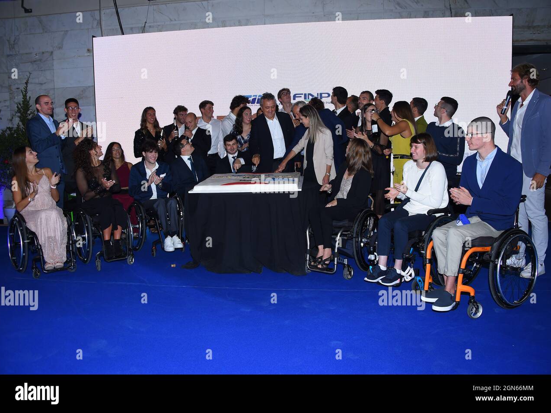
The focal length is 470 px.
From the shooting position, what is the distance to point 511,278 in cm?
361

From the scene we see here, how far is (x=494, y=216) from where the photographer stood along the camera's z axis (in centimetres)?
320

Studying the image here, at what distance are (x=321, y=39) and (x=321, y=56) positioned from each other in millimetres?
244

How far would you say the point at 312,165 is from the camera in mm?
4696

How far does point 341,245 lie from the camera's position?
416cm

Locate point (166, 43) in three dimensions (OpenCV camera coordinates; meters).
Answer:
(-1.58, -2.35, 6.75)

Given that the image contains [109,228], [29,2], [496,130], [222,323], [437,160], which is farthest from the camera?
[29,2]

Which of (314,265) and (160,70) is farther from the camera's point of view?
(160,70)

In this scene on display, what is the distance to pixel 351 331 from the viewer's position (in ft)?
9.55

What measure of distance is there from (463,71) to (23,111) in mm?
6131

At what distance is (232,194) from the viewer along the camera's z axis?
158 inches

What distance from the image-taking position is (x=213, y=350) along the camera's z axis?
2.68 m

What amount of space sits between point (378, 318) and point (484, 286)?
1143 millimetres

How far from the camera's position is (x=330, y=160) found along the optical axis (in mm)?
4630

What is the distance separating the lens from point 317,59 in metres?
6.49

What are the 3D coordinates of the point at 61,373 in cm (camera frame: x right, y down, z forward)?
(-113, 88, 247)

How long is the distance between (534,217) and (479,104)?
9.70ft

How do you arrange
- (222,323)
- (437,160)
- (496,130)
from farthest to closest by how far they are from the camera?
(496,130), (437,160), (222,323)

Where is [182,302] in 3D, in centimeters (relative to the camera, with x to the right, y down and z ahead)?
(-70, 71, 348)

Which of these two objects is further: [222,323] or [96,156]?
[96,156]

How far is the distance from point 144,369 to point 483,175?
8.36ft

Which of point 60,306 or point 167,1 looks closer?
point 60,306

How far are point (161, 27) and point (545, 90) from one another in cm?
683
